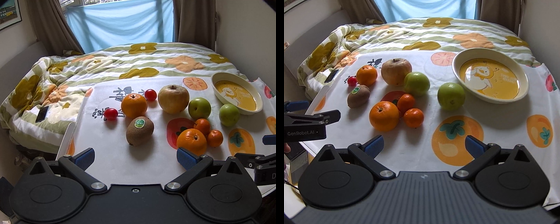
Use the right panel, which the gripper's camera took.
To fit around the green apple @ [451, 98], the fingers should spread 50 mm.
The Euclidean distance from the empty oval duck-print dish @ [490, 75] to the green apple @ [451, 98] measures 152 mm.
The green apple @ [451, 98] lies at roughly 219 mm from the camera.
